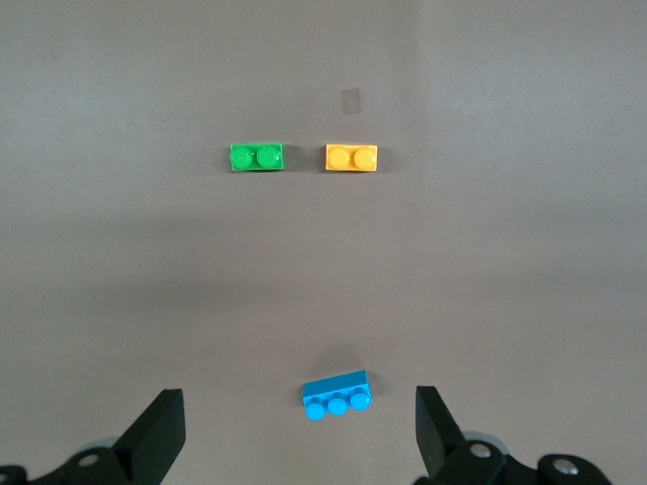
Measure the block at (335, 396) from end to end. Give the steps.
Actual size ~ 9.4 cm
Endpoints: (303, 403), (369, 389)
Apparent size = sqrt((369 - 303)**2 + (403 - 389)**2) = 67 px
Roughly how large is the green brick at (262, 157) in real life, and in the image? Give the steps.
Actual size ~ 6.3 cm
Endpoints: (229, 157), (282, 157)
Apparent size = 282 - 229 = 53 px
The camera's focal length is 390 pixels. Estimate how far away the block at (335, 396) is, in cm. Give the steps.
Distance from the camera = focal length * actual size / apparent size = 390 * 9.4 / 67 = 54.7 cm
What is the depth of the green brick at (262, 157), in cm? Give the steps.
Distance from the camera = focal length * actual size / apparent size = 390 * 6.3 / 53 = 46.4 cm
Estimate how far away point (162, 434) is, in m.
0.131
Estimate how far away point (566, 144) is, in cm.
50.9
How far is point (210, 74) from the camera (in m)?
0.490
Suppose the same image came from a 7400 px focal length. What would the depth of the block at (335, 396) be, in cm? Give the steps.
Distance from the camera = focal length * actual size / apparent size = 7400 * 9.4 / 67 = 1038.2 cm
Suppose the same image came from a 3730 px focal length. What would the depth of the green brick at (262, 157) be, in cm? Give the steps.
Distance from the camera = focal length * actual size / apparent size = 3730 * 6.3 / 53 = 443.4 cm
